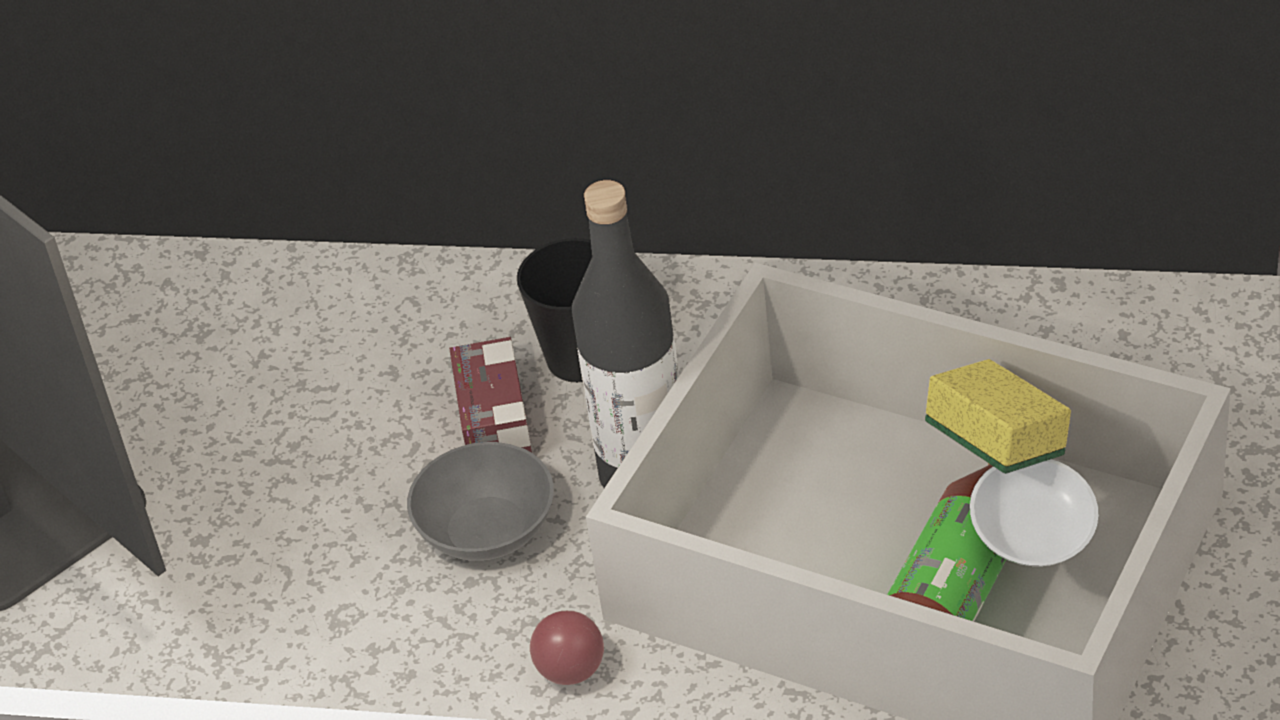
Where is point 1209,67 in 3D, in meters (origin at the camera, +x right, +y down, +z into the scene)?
(0.513, -0.264, 2.456)

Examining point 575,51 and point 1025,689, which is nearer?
point 1025,689

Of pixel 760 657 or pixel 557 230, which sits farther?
pixel 557 230

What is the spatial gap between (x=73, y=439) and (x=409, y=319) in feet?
1.465

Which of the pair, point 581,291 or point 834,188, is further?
point 834,188

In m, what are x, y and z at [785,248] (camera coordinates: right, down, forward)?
(0.144, -0.110, 2.696)

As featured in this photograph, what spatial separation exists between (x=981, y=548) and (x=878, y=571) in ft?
0.339

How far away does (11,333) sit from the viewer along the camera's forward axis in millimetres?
1984

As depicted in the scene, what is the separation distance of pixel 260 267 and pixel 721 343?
510mm

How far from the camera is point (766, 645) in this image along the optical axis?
2.048m

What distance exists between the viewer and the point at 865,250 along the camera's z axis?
2.681 meters

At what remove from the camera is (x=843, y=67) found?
2523 millimetres

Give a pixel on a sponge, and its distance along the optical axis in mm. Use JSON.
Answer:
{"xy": [997, 416], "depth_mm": 2052}

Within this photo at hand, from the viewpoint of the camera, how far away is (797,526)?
217.2cm

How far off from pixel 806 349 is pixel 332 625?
1.473 ft

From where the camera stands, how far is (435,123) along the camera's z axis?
2.652 metres

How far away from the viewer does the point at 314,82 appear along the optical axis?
2.640 metres

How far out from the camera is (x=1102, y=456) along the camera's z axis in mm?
2169

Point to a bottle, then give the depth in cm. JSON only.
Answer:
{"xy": [620, 333], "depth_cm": 207.9}
